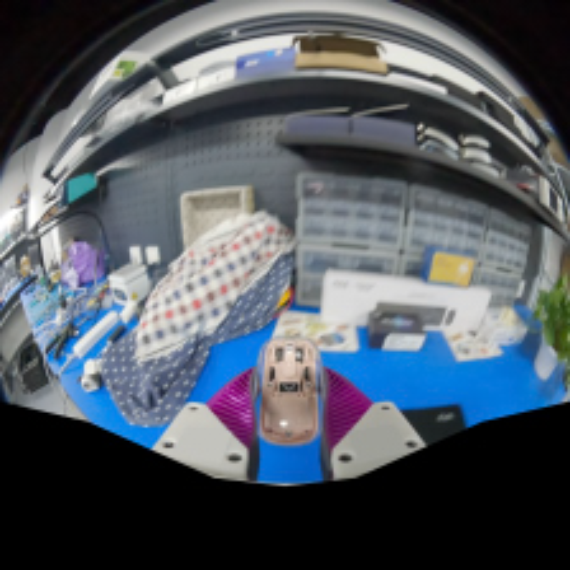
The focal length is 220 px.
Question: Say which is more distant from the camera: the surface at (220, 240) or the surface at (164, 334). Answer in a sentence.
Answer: Depth comparison of the surface at (220, 240) and the surface at (164, 334): the farther is the surface at (220, 240).

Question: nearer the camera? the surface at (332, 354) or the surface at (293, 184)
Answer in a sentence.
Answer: Checking the surface at (332, 354) against the surface at (293, 184), the one with less depth is the surface at (332, 354).

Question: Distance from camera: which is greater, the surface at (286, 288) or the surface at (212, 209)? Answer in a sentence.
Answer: Of the surface at (286, 288) and the surface at (212, 209), the one with the larger depth is the surface at (212, 209).

